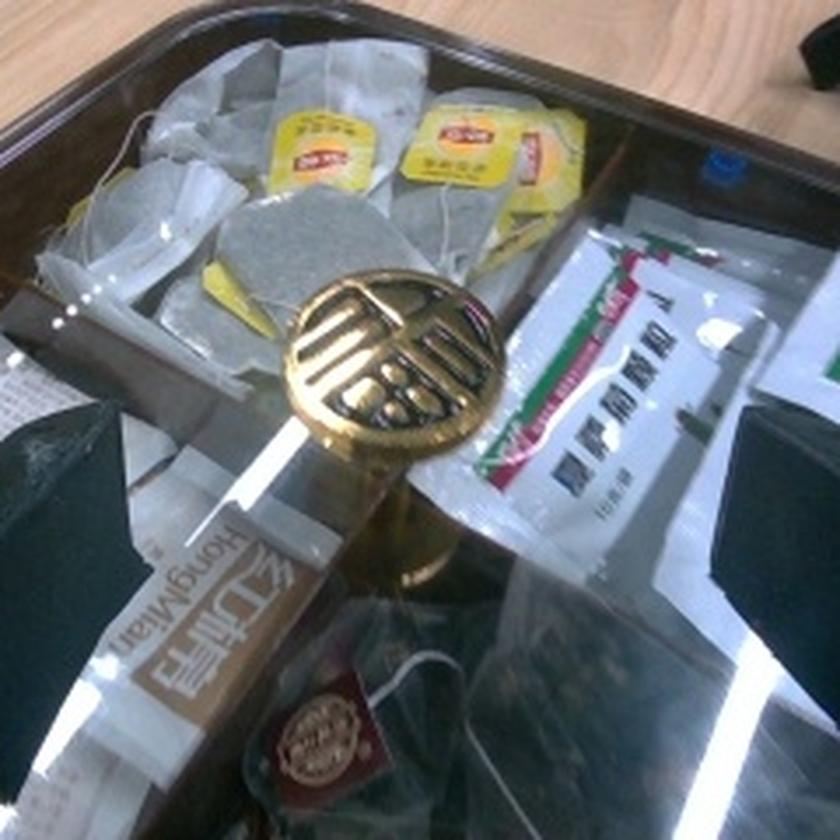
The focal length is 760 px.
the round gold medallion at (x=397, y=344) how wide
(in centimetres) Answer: The width of the round gold medallion at (x=397, y=344) is 3.1 cm.
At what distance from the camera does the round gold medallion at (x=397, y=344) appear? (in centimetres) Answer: In this image, the depth of the round gold medallion at (x=397, y=344) is roughly 11.1 cm.
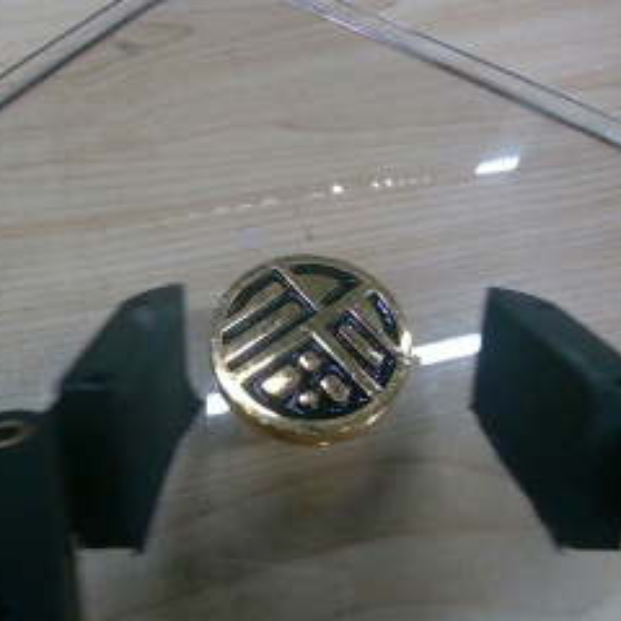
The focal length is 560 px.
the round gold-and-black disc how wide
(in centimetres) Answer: The width of the round gold-and-black disc is 3.1 cm.
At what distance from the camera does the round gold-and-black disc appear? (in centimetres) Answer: In this image, the depth of the round gold-and-black disc is roughly 9.1 cm.
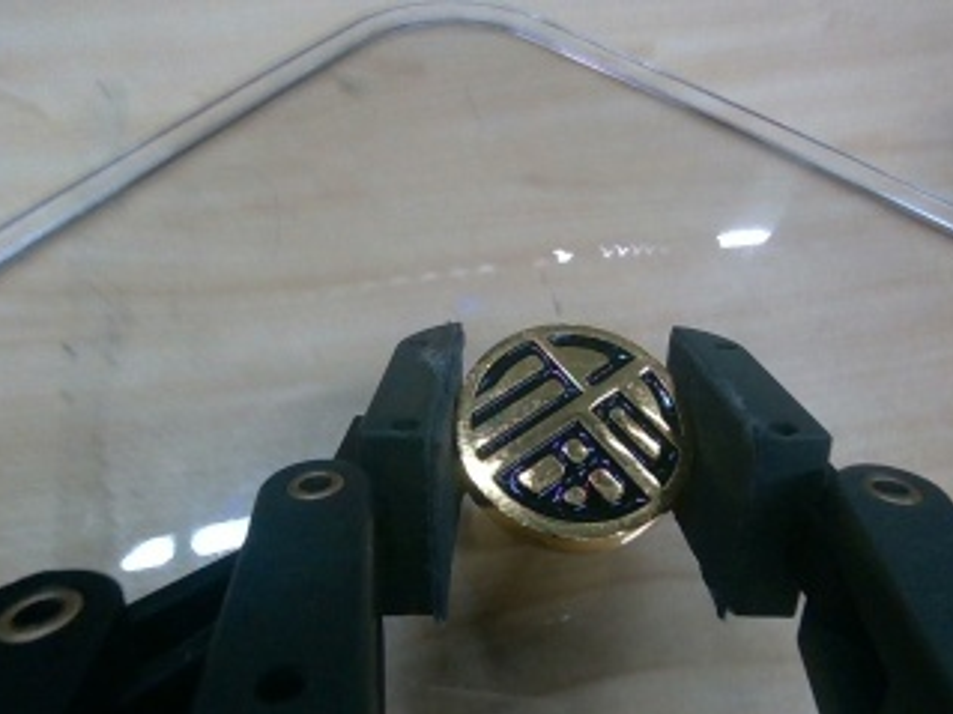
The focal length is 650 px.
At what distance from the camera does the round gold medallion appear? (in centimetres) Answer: In this image, the depth of the round gold medallion is roughly 7.7 cm.
